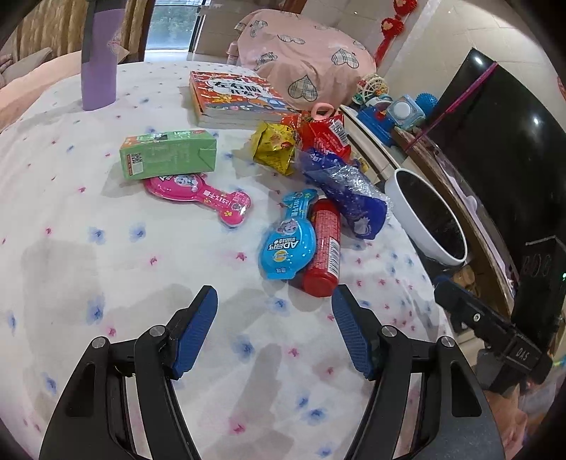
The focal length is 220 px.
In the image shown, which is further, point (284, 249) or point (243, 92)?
point (243, 92)

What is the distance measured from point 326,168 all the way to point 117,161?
0.207m

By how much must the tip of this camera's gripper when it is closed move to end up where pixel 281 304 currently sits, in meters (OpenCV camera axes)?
(0.007, 0.018, 0.026)

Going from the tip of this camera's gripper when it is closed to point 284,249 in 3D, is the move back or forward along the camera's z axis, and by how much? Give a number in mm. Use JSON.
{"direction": "forward", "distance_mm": 31}

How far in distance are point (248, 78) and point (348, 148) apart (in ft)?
0.901

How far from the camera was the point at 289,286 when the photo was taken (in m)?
0.167

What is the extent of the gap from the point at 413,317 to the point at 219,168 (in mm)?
265

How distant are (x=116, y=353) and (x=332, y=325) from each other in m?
0.149

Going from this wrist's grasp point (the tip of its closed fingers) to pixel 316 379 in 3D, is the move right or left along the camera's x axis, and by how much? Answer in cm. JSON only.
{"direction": "right", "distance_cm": 3.2}

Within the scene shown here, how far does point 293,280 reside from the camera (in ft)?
0.563

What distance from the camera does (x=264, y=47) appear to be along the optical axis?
44.73 inches

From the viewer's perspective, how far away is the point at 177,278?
0.141 meters

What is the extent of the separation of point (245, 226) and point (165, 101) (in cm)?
25.9

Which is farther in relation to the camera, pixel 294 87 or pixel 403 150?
pixel 294 87

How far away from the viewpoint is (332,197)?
0.642 ft

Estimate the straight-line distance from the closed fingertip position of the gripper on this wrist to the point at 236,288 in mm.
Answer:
34

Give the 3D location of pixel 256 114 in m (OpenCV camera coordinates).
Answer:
(-0.021, -0.162, 0.269)

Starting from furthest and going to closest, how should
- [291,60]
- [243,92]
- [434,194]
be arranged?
[291,60], [434,194], [243,92]

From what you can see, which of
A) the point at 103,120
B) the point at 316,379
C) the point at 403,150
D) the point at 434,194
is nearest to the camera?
the point at 316,379

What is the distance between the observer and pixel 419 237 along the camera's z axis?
25.0cm

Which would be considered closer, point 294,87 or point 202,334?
point 202,334

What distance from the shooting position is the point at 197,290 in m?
0.141

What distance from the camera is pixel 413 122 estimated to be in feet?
3.161

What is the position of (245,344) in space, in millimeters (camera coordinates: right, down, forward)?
(-18, 74, 131)

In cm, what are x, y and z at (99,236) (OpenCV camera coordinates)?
(-13.5, 0.3, 13.2)

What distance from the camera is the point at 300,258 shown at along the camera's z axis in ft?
0.507

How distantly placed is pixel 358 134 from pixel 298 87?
48.7cm
